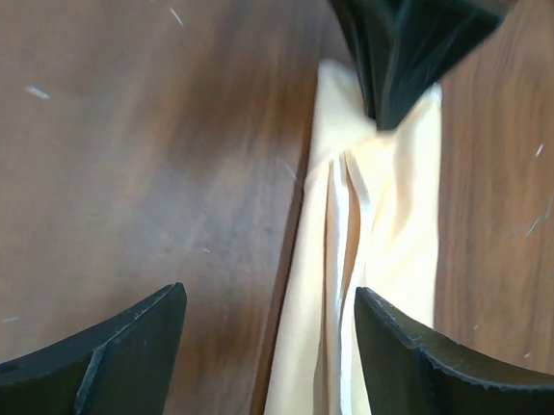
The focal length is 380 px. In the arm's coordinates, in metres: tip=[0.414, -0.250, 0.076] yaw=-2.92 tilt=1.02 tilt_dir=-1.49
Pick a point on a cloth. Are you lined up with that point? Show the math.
Cloth: at (367, 226)
Going straight down, the gripper lands at: (248, 296)
Error right in the image ~ 0.062 m
Error up in the image ~ 0.037 m
Image right, in the arm's axes = (cos(yaw), sin(yaw)) = (cos(-2.92), sin(-2.92)) = (-0.976, -0.220)
Image up, in the arm's axes = (-sin(yaw), cos(yaw)) = (0.220, -0.976)
Move = error right * image right + error up * image up = 0.062 * (-0.976, -0.220) + 0.037 * (0.220, -0.976) = (-0.052, -0.050) m
Target = tip + move = (0.414, -0.250) + (-0.052, -0.050) = (0.362, -0.300) m
Distance to move = sqrt((-0.052)**2 + (-0.050)**2) = 0.072 m
Lined up (within 0.02 m)? 0.072 >= 0.02, so no
